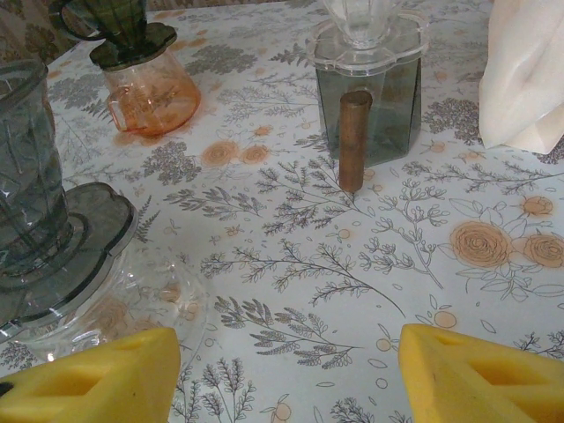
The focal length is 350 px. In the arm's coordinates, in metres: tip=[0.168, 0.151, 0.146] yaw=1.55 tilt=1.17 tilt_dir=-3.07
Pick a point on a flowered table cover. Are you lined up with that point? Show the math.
Flowered table cover: at (315, 272)
Going straight down, the gripper lands: below the picture
Gap right in the picture ≈ -0.007 m
Gap up in the picture ≈ 0.101 m
Picture right, in the arm's axes = (cos(yaw), sin(yaw)) = (cos(1.55), sin(1.55)) = (0.021, 1.000)
Picture up, in the arm's axes = (-sin(yaw), cos(yaw)) = (-1.000, 0.021)
Move = gap right · picture right + gap up · picture up = -0.007 · (0.021, 1.000) + 0.101 · (-1.000, 0.021) = (-0.101, -0.005) m
New position = tip + move = (0.168, 0.151) + (-0.101, -0.005) = (0.067, 0.146) m
Distance to move = √((-0.101)² + (-0.005)²) = 0.101 m
Lined up (within 0.02 m)? 0.101 ≥ 0.02, so no
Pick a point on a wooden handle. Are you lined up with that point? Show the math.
Wooden handle: at (355, 103)
Going straight down, the gripper lands: below the picture
Gap right in the picture ≈ 0.040 m
Gap up in the picture ≈ 0.167 m
Picture right, in the arm's axes = (cos(yaw), sin(yaw)) = (cos(1.55), sin(1.55)) = (0.021, 1.000)
Picture up, in the arm's axes = (-sin(yaw), cos(yaw)) = (-1.000, 0.021)
Move = gap right · picture right + gap up · picture up = 0.040 · (0.021, 1.000) + 0.167 · (-1.000, 0.021) = (-0.166, 0.044) m
New position = tip + move = (0.168, 0.151) + (-0.166, 0.044) = (0.002, 0.195) m
Distance to move = √((-0.166)² + 0.044²) = 0.172 m
Lined up (within 0.02 m)? 0.172 ≥ 0.02, so no
